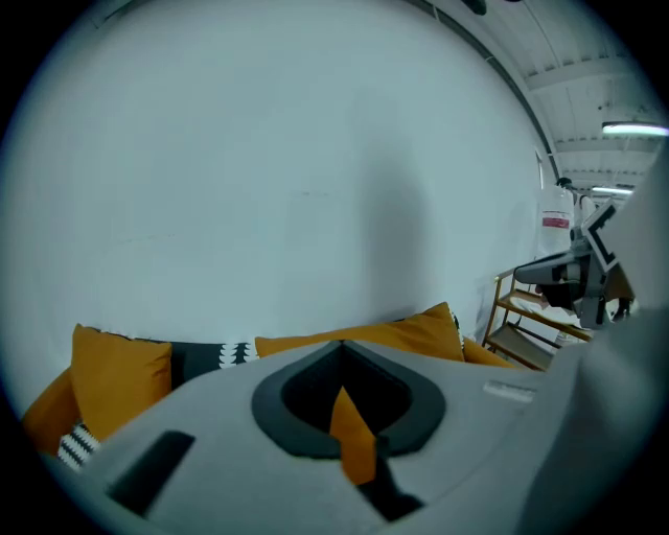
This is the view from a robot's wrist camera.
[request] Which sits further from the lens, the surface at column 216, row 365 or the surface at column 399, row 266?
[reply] The surface at column 399, row 266 is the more distant one.
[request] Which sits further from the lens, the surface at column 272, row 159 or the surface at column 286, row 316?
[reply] The surface at column 286, row 316 is the more distant one.
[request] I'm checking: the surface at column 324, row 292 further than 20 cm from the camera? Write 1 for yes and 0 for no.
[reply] 1
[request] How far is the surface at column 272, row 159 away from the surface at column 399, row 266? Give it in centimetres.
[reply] approx 44.0 cm
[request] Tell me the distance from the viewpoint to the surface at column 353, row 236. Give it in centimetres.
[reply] Depth: 39.4 cm.
